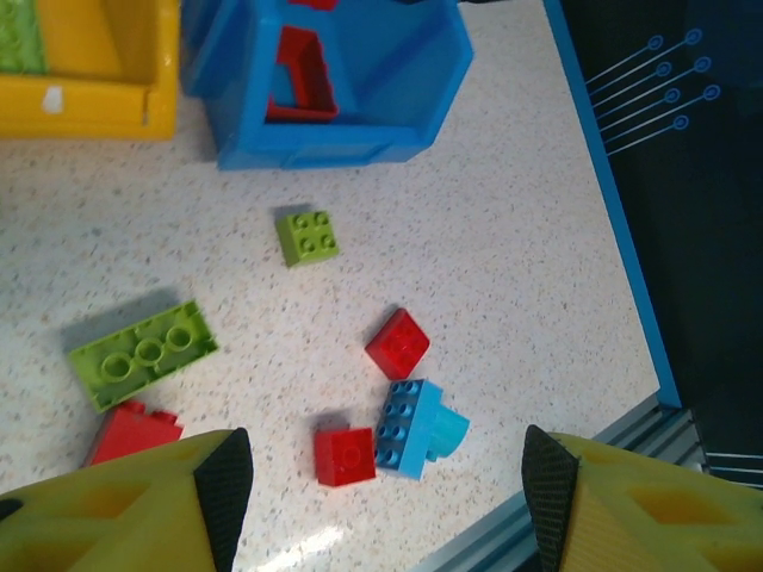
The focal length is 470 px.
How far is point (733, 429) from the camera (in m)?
0.581
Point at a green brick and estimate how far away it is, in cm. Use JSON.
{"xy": [22, 53], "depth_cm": 23.8}
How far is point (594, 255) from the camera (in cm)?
55.5
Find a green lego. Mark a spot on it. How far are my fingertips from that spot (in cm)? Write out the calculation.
Where the fingertips would meet: pixel (387, 455), depth ≈ 9.3 cm
Green lego: pixel (125, 362), depth ≈ 22.7 cm
Ahead = object depth − fingertip depth = 22.7 − 9.3 = 13.4 cm
Right of the fingertips ≈ -12.7 cm
Down from the fingertips ≈ 0.4 cm
Distance = √(ahead² + right² + down²) = √(13.4² + (-12.7)² + 0.4²) = 18.5 cm
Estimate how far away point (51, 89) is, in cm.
21.3
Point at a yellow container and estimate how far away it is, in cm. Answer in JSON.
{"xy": [110, 84], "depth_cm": 22.8}
